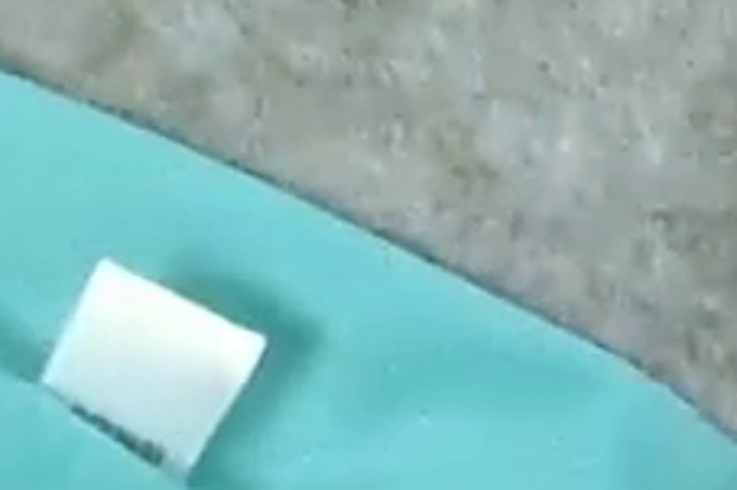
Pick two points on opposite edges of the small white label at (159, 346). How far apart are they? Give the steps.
Physical size ≈ 1.3 cm
Edge pixels: (114, 437), (184, 297)
Size in the image = √((184 − 114)² + (437 − 297)²) = 157 px
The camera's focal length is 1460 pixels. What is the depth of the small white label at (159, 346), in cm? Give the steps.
Depth = focal length × physical size ÷ size in the image = 1460 × 1.3 ÷ 157 = 12.1 cm
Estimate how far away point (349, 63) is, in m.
0.138
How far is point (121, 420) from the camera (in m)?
0.123
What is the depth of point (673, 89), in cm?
14.6
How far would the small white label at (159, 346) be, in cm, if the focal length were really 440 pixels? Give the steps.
Depth = focal length × physical size ÷ size in the image = 440 × 1.3 ÷ 157 = 3.6 cm
